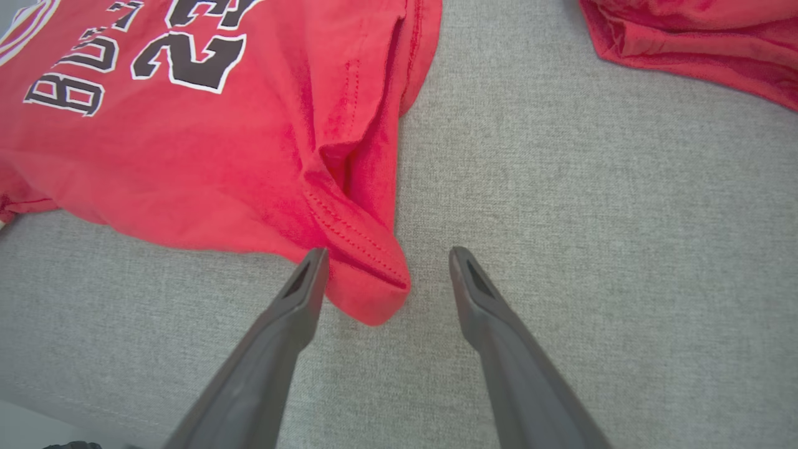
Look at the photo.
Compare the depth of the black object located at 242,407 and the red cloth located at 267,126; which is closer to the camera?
black object
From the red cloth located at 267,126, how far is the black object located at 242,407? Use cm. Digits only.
13.3
